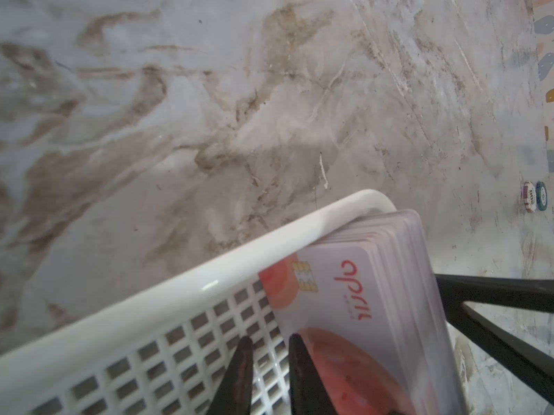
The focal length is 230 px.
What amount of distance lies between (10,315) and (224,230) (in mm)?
69

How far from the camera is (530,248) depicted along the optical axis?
318 mm

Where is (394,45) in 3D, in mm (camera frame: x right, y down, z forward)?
(88, -113, 182)

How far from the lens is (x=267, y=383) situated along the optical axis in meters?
0.104

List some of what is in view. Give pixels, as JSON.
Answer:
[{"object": "white basket", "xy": [173, 287]}]

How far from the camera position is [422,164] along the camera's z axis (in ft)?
0.626

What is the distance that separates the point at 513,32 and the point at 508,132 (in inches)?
5.51

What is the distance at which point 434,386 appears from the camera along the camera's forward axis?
7.5cm

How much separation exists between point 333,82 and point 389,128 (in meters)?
0.057

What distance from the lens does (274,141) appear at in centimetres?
11.9

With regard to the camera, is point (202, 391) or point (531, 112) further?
point (531, 112)

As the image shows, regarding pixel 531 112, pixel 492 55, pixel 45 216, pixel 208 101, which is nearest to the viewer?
pixel 45 216

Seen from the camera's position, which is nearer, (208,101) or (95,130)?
(95,130)

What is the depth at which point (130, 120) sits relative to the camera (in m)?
0.087

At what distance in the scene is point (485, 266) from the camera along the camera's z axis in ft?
0.789

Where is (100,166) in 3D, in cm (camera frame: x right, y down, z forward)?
(-6.2, -1.3, 8.0)

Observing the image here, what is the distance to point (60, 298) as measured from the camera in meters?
0.070

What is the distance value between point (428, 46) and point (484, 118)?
0.118 m
